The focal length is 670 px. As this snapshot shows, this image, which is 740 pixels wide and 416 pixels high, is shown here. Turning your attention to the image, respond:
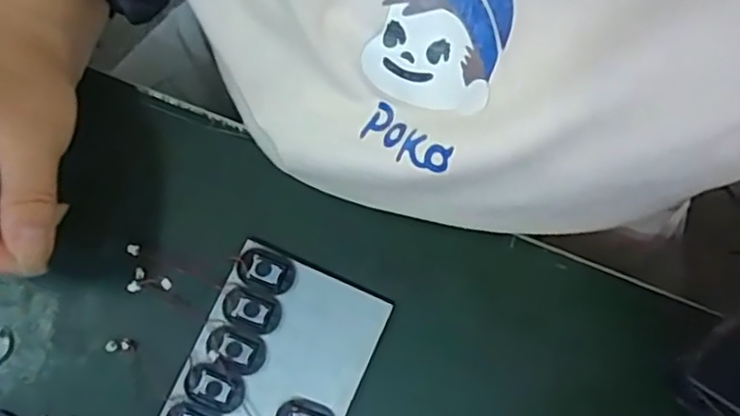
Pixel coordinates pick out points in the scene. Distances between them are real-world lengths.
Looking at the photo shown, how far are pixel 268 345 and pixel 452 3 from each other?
0.178 meters

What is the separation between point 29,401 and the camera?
0.320 meters

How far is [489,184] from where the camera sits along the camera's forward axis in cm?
26.5

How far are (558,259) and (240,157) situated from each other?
17.1 centimetres

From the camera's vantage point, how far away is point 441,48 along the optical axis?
0.252 meters

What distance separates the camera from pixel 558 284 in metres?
0.336

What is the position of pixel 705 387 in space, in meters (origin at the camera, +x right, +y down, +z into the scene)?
(0.122, 0.065, 0.243)

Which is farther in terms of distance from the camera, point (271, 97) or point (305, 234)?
point (305, 234)

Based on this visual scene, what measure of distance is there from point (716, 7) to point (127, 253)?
26.7cm

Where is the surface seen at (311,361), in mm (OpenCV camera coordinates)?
(-28, 74, 320)

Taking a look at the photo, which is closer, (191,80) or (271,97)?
(271,97)

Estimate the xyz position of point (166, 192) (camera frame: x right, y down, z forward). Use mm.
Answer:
(-103, -8, 339)

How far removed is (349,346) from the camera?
32.2cm

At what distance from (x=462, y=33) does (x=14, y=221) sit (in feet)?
0.636

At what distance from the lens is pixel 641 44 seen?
0.631 feet

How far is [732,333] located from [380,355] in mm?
152

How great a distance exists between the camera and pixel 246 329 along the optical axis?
12.60 inches

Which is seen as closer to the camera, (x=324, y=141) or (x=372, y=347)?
(x=324, y=141)

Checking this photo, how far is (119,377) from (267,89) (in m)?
0.156

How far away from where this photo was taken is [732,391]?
24.1cm

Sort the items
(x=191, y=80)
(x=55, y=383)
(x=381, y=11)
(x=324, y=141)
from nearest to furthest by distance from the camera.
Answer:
1. (x=381, y=11)
2. (x=324, y=141)
3. (x=55, y=383)
4. (x=191, y=80)

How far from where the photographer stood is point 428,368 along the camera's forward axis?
1.075 feet

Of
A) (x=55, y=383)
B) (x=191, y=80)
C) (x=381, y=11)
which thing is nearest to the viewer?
(x=381, y=11)
